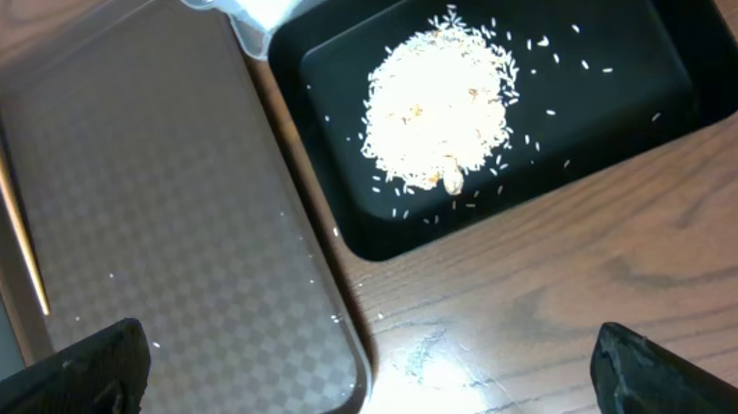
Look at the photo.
From where this photo was taken, how far away is pixel (x=232, y=42)? (Unit: cm) Digits only. -> 37
Next, the distance between pixel (x=555, y=363) and pixel (x=697, y=120). (Unit: cm) Digits only. -> 19
Based on this photo, what's the distance between pixel (x=232, y=42) and pixel (x=328, y=160)? (Unit: cm) Digits only. -> 13
How much more distant from the viewpoint is pixel (x=697, y=120) than pixel (x=52, y=402)? (Unit: cm) Digits only. -> 23
How much distance separates the camera from pixel (x=581, y=297)? (Unit: cm) Digits only. -> 32
How far back from the lens is pixel (x=485, y=203)? (Unit: cm) Digits only. -> 33
